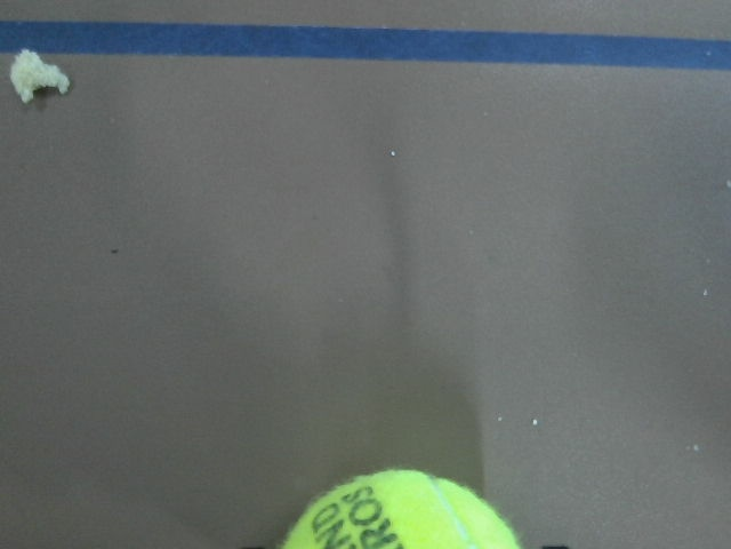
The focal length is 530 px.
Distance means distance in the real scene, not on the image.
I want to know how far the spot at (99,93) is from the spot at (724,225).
20 centimeters
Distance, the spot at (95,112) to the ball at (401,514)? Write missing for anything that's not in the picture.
14 centimeters
